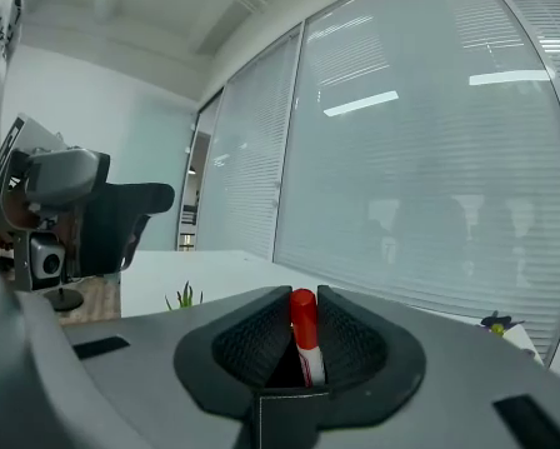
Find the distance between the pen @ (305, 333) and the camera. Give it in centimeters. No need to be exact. 11 centimeters.
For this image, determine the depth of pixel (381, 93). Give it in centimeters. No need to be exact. 53 centimeters.
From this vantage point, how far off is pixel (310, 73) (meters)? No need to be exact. 0.79 meters.
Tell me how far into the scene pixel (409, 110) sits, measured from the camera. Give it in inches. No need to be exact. 18 inches.
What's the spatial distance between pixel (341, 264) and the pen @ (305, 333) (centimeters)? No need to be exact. 59 centimeters.
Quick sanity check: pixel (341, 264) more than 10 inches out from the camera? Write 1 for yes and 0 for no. 1
